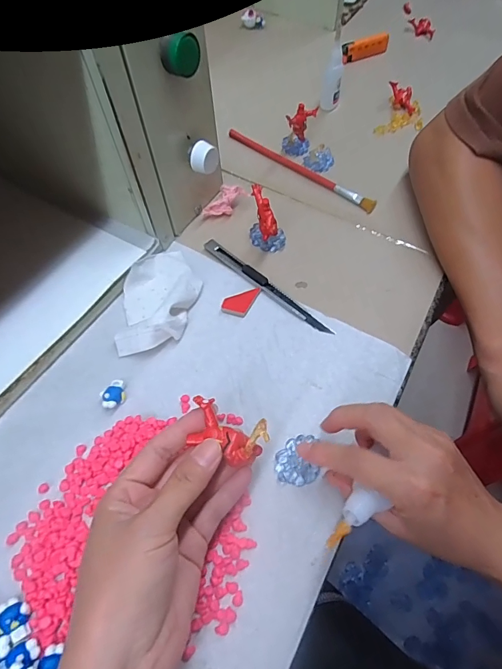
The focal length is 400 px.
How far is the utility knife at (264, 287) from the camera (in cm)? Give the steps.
Edge pixels: (206, 242), (333, 333)
True span across the view ≈ 14.0 cm
Apparent span = √((333 - 206)² + (333 - 242)²) = 156 px
Distance = focal length × true span / apparent span = 400 × 14.0 / 156 = 35.9 cm
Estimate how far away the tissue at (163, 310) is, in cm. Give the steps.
Edge pixels: (158, 253), (158, 346)
True span across the view ≈ 7.8 cm
Apparent span = 346 - 253 = 93 px
Distance = focal length × true span / apparent span = 400 × 7.8 / 93 = 33.5 cm
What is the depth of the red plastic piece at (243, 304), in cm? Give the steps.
Edge pixels: (220, 306), (259, 293)
True span across the view ≈ 3.6 cm
Apparent span = √((259 - 220)² + (306 - 293)²) = 41 px
Distance = focal length × true span / apparent span = 400 × 3.6 / 41 = 35.1 cm
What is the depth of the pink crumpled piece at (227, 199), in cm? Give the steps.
Edge pixels: (235, 185), (208, 218)
True span across the view ≈ 4.3 cm
Apparent span = √((235 - 208)² + (218 - 185)²) = 43 px
Distance = focal length × true span / apparent span = 400 × 4.3 / 43 = 40.0 cm
